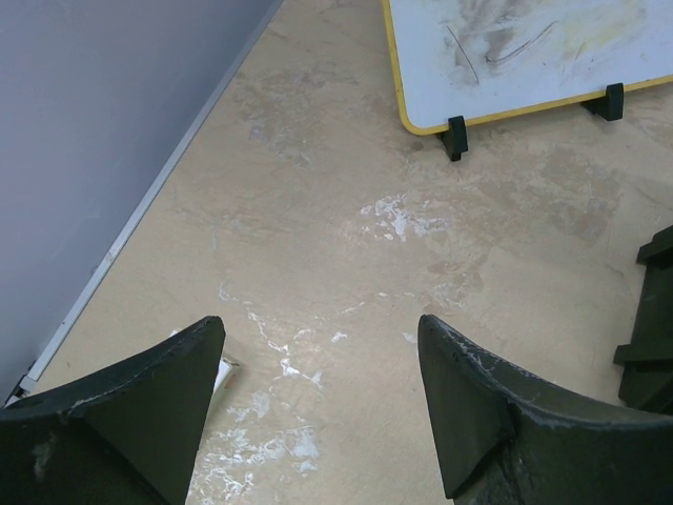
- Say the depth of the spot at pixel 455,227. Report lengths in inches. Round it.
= 14
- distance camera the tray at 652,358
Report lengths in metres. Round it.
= 0.28
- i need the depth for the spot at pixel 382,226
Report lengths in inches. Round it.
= 15
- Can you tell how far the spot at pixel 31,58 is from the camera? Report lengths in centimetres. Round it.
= 27
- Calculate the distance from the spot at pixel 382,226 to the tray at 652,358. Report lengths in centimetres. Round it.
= 22
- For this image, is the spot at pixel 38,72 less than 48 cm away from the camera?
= yes
